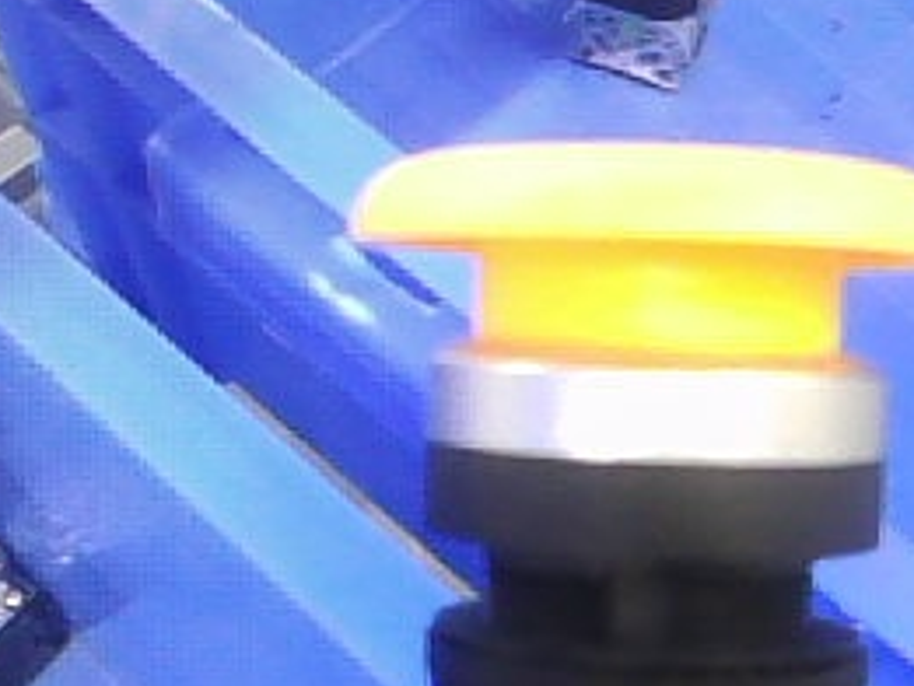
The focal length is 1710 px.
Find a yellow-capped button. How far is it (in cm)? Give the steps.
Pixel: (628, 250)
Endpoints: (658, 360), (664, 143)
Span in the image = √((664 − 658)² + (360 − 143)²) = 217 px
Actual span ≈ 1.3 cm
Distance = focal length × actual span ÷ span in the image = 1710 × 1.3 ÷ 217 = 10.2 cm
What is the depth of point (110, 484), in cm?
27.0
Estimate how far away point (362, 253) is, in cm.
26.8
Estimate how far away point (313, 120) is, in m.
0.264
